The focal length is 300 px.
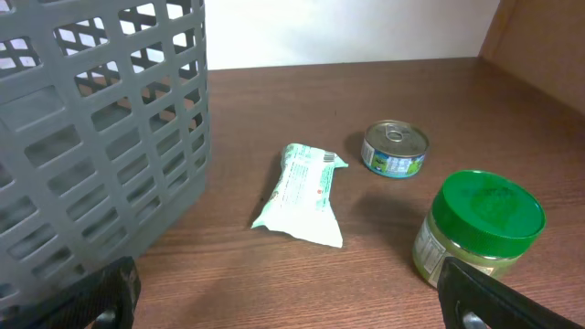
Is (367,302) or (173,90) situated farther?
(367,302)

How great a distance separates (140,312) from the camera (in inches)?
9.02

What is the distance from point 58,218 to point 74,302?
0.425 feet

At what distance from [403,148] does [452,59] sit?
431mm

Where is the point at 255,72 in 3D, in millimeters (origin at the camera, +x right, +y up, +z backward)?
(-66, 177, -574)

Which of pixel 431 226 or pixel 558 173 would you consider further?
pixel 558 173

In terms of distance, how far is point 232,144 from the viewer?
396mm

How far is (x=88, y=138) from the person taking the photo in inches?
6.49

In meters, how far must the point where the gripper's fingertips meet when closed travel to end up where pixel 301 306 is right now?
0.160

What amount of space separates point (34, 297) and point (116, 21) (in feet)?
0.547

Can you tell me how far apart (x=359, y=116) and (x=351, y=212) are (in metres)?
0.196

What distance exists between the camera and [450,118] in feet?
1.499

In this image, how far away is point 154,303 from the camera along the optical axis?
0.234 m

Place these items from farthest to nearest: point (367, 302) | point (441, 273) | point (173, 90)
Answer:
point (367, 302) > point (173, 90) > point (441, 273)

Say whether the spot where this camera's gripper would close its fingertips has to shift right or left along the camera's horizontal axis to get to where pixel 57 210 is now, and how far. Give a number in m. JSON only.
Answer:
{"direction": "left", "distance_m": 0.130}

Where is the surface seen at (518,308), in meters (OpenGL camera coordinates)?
(0.050, -0.031, -0.064)

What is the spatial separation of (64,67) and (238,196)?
209 mm

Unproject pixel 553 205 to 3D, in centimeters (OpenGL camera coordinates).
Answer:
(28.7, -4.5, -32.0)

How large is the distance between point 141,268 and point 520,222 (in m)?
0.295

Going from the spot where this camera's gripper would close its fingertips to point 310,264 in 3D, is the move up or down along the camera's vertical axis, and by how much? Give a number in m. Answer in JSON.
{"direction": "down", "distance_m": 0.054}

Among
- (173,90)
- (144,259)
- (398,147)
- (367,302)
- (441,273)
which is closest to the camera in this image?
(441,273)

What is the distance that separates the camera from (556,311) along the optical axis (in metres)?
0.234

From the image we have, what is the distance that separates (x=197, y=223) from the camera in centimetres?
29.6

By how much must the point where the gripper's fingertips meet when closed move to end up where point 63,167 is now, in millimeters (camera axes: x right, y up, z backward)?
(-121, 33, -62)

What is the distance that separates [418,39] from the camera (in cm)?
61.7

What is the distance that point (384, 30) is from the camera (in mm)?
593

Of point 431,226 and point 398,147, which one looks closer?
point 431,226
